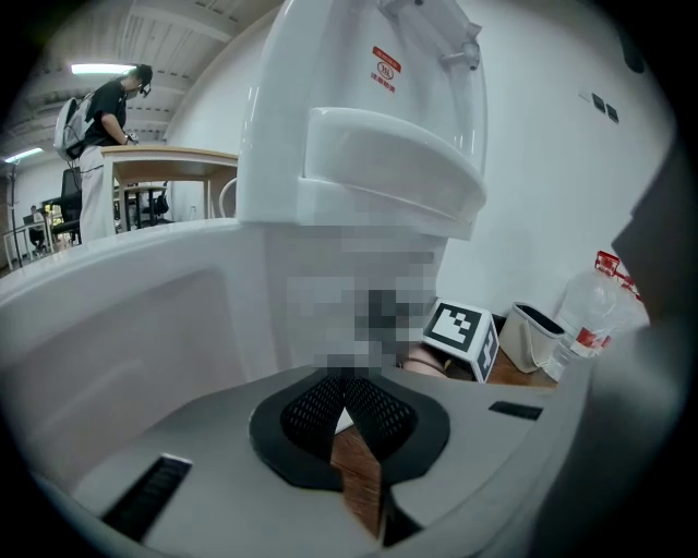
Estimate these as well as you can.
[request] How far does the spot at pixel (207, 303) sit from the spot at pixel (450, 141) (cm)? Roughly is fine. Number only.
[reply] 27
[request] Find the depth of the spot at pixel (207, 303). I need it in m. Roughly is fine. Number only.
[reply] 0.06
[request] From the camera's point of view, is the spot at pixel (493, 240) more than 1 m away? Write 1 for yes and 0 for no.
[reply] 0
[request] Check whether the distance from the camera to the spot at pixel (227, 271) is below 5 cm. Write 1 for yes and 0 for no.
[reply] 0
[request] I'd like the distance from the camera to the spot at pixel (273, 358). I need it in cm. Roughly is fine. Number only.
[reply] 13
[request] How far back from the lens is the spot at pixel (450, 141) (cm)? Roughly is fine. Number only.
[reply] 14
